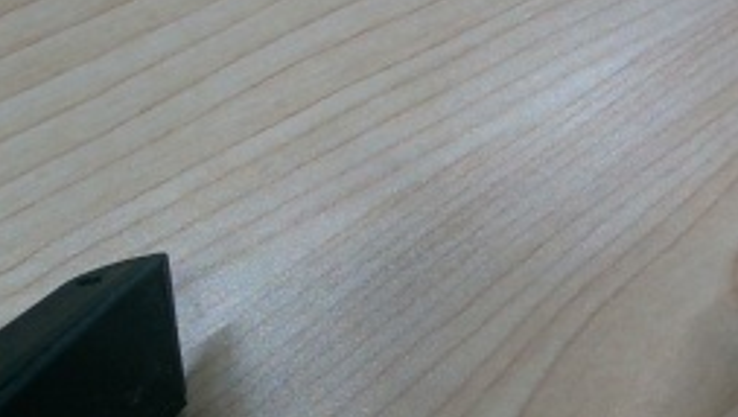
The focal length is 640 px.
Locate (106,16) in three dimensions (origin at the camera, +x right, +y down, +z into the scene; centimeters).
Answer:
(-5.4, -4.0, 14.0)

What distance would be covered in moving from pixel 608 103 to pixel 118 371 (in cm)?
9.6

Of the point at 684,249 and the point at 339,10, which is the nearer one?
the point at 684,249

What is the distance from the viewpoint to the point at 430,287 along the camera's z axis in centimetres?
10.6

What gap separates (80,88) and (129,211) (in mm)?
31

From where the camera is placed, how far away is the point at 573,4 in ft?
0.44

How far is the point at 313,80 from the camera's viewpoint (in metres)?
0.13

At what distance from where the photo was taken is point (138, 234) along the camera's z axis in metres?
0.12

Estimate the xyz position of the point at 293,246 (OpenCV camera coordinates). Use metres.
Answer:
(-0.013, 0.007, 0.111)

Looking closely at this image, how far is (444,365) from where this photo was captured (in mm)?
99

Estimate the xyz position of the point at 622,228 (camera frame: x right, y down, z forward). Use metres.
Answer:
(0.045, 0.004, 0.108)

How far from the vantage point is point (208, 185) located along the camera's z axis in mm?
119

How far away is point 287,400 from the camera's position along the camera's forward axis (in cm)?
9.9

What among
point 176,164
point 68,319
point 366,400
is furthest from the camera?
point 176,164

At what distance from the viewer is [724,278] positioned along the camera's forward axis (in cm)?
10.2

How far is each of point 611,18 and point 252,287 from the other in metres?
0.09

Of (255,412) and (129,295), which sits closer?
(129,295)

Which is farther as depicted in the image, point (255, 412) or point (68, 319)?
point (255, 412)

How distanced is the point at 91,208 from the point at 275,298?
0.126ft

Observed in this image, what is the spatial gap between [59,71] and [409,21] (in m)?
0.07

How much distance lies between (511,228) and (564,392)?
0.03 meters

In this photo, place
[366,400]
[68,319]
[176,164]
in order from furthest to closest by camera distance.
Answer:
1. [176,164]
2. [366,400]
3. [68,319]

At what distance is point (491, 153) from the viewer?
0.12 meters
